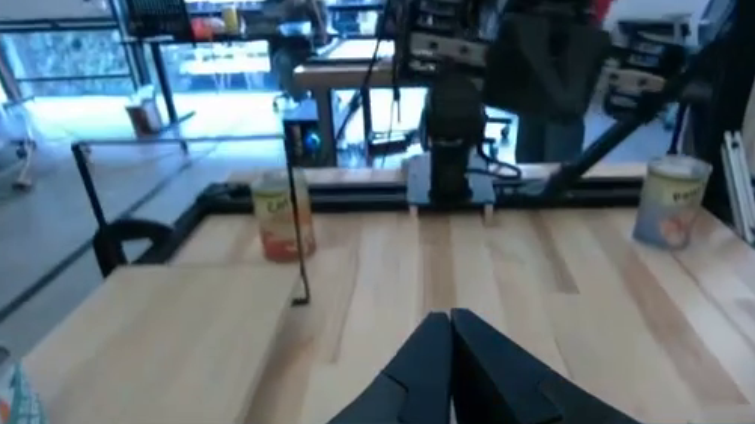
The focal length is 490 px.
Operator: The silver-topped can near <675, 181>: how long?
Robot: About 4.3 inches.
